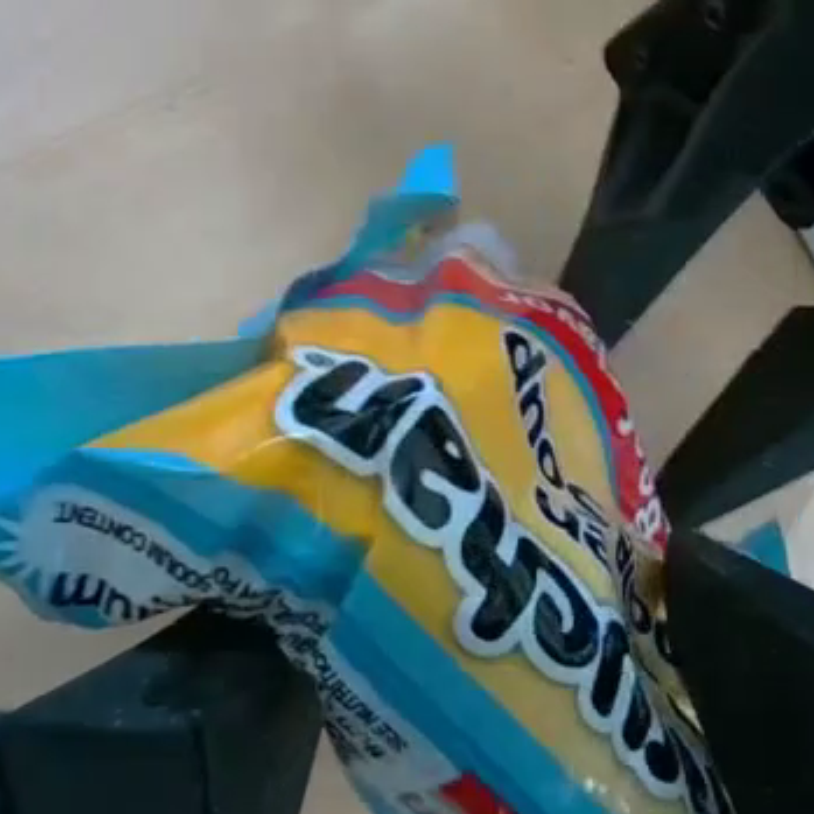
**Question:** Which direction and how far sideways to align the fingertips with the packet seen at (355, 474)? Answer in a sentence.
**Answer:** The TCP must translate sideways to align with the packet seen at (355, 474), by 0.017 metres left.

